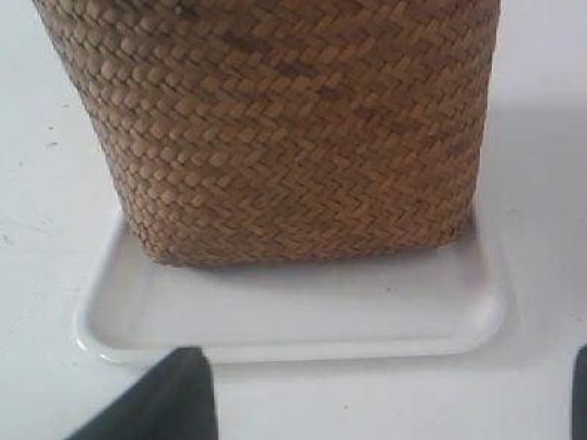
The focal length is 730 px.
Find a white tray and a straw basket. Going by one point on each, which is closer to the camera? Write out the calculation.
White tray: pixel (300, 312), depth ≈ 35.0 cm
Straw basket: pixel (271, 76), depth ≈ 27.9 cm
Comparison: 27.9 < 35.0
Closer: straw basket
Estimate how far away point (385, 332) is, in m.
0.341
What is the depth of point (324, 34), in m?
0.270
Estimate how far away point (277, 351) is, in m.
0.330
